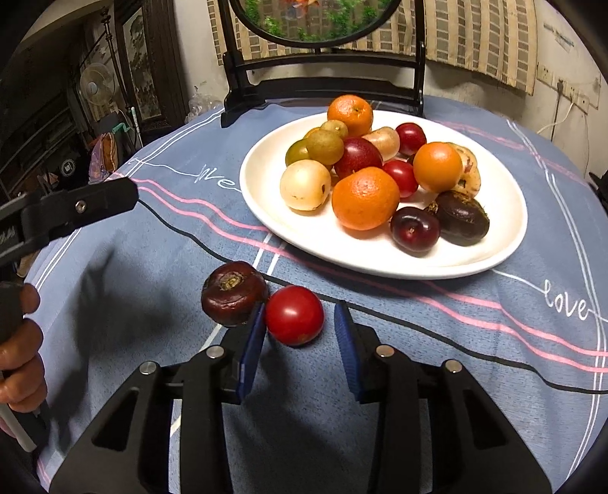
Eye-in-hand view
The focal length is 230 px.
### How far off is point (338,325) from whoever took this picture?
10.7 centimeters

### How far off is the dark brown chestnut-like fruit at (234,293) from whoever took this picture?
12.2 centimeters

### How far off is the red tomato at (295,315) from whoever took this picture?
10.6 centimeters

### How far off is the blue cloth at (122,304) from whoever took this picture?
14.1 centimeters

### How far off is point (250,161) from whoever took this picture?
19.3 centimeters

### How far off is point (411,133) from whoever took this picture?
19.6 centimeters

